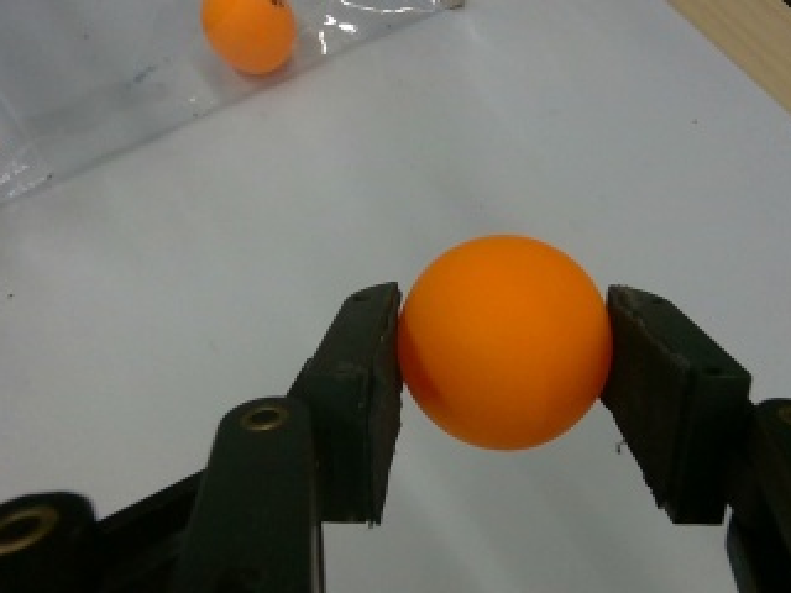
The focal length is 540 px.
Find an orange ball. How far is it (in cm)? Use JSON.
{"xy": [250, 25], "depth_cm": 22.7}
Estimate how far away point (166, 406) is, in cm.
19.6
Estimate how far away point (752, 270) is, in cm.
24.4
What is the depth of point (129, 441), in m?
0.190
